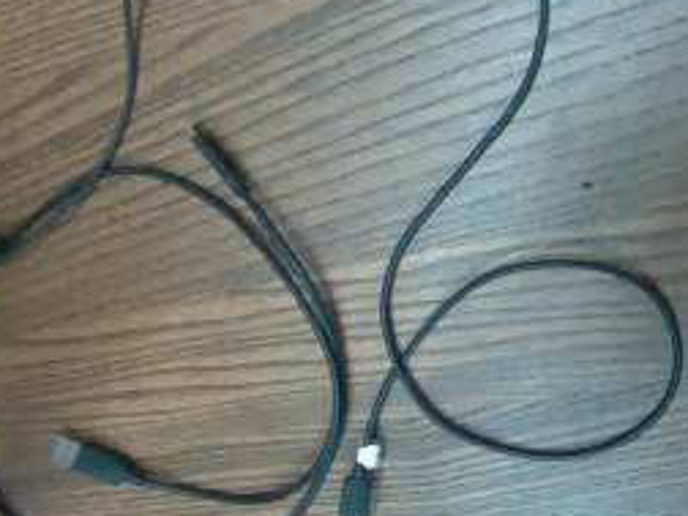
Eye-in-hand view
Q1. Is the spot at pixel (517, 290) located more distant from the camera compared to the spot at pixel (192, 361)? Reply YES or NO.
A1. NO.

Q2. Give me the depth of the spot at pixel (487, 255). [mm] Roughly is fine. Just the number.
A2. 375

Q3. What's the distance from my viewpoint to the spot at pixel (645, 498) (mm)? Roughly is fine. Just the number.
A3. 376

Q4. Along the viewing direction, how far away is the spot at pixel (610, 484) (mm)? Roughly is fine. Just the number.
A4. 379

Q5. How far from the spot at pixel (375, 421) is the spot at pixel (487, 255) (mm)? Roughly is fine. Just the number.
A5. 93

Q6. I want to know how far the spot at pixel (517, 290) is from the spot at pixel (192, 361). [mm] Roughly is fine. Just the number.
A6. 160

